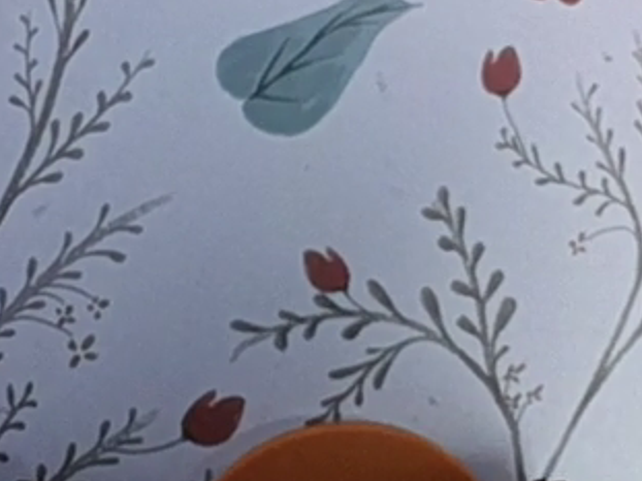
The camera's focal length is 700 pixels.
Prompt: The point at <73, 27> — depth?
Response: Approx. 4.1 in

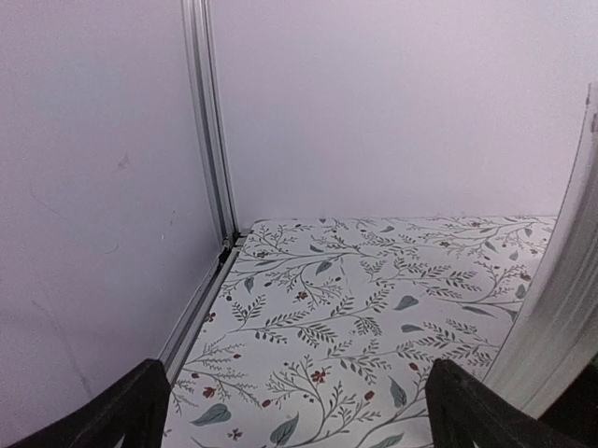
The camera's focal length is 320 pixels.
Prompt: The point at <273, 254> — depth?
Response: Approx. 17.3 in

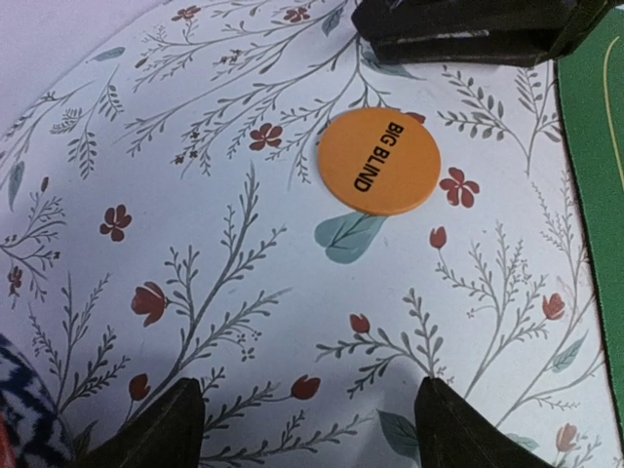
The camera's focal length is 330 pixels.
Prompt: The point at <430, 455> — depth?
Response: Approx. 3.1 in

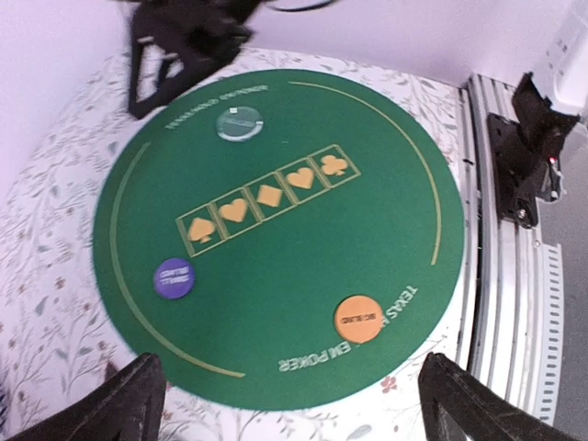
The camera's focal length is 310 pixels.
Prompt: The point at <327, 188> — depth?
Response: Approx. 14.7 in

